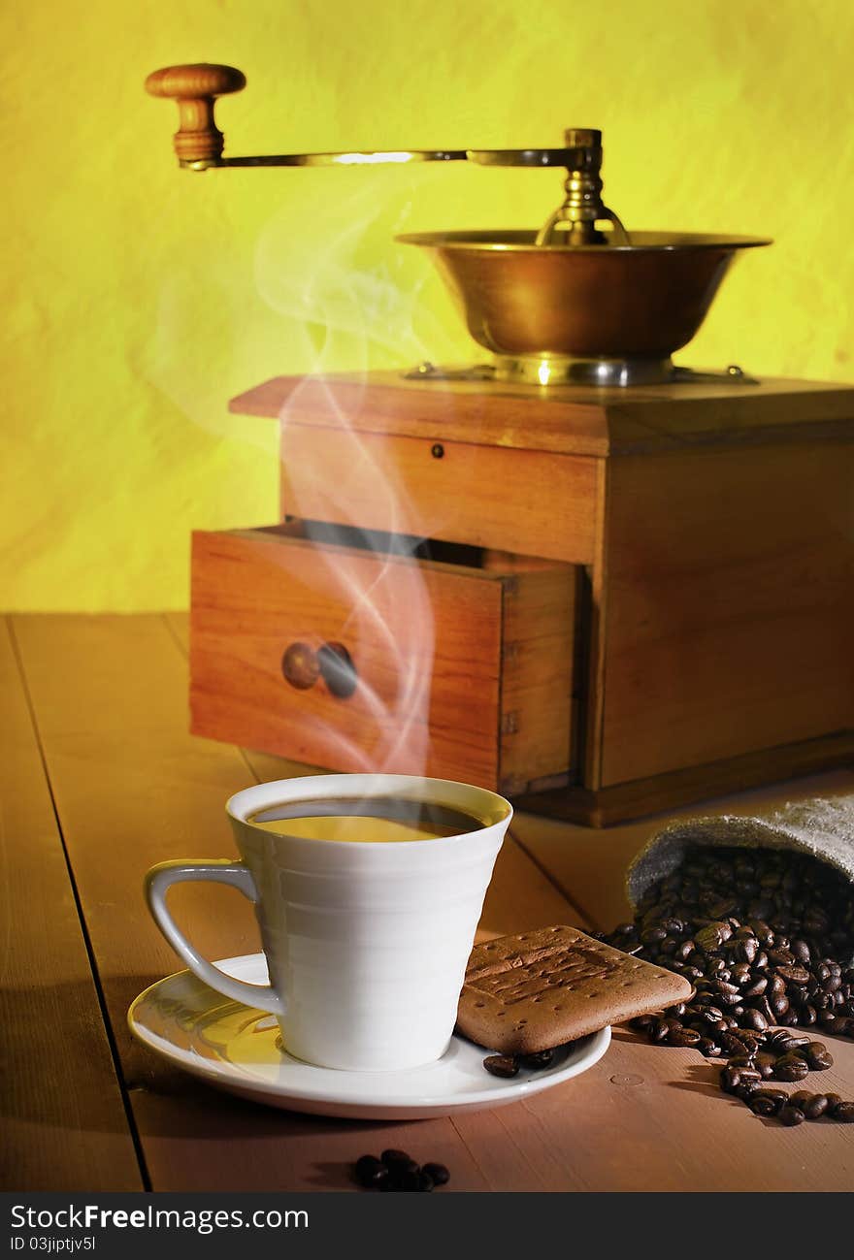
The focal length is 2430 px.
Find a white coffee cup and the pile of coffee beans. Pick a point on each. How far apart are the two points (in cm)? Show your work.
White coffee cup: at (352, 921), depth ≈ 65.0 cm
Pile of coffee beans: at (399, 1172), depth ≈ 63.0 cm
Difference in the image plane ≈ 6.4 cm
Depth difference = 65.0 − 63.0 = 2.0 cm
Straight-line distance = √(difference in the image plane² + depth difference²) = √(6.4² + 2.0²) = 6.7 cm
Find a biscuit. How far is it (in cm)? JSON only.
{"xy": [555, 990], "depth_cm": 69.7}
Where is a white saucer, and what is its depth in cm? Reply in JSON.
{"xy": [324, 1090], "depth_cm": 64.1}
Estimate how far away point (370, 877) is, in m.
0.644
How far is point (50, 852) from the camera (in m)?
0.914
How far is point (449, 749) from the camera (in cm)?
98.8
